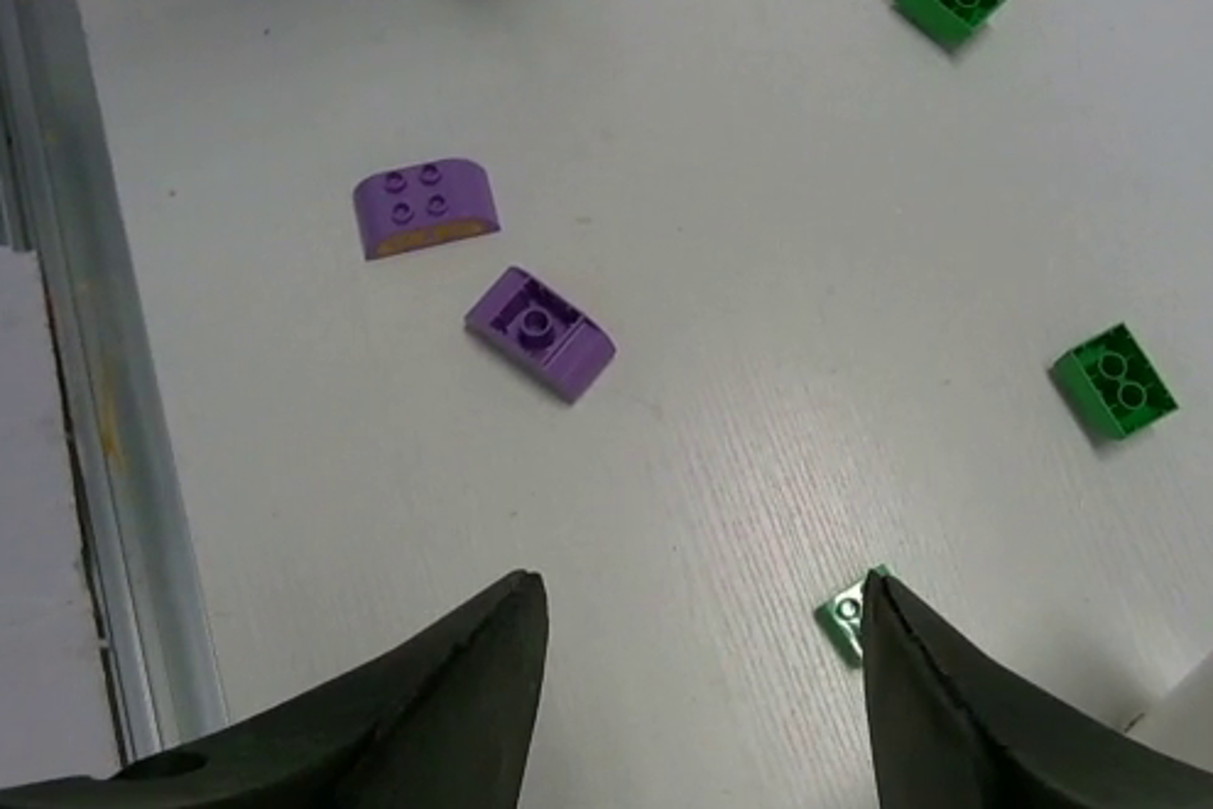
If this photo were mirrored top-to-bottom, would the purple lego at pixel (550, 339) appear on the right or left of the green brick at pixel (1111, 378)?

left

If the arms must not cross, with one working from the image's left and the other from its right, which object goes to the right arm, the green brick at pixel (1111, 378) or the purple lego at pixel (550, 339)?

the green brick

